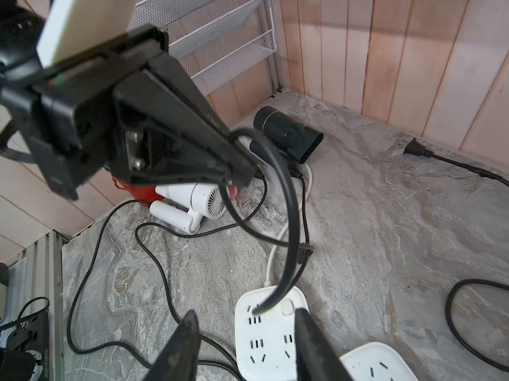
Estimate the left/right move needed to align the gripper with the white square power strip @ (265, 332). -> right 20 mm
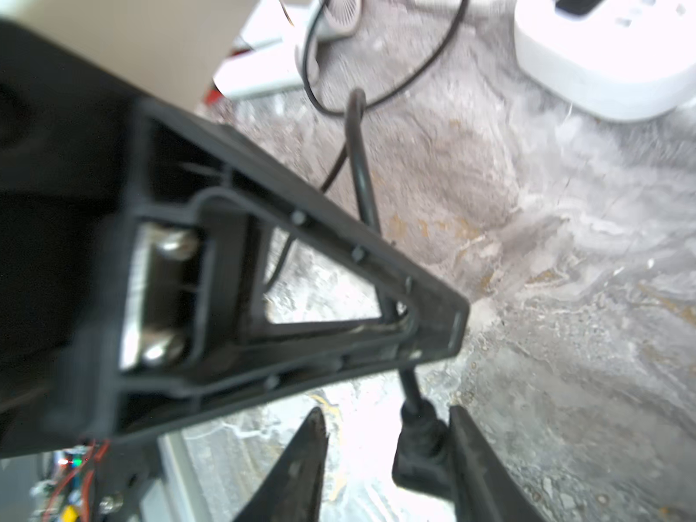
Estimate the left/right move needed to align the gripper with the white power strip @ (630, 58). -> right 104 mm
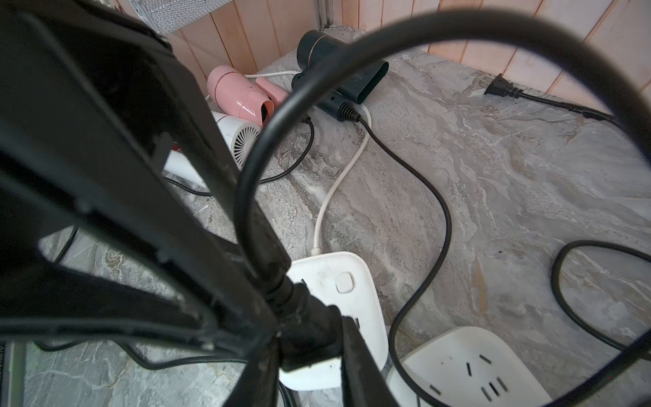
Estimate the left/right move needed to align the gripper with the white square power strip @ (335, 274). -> right 20 mm
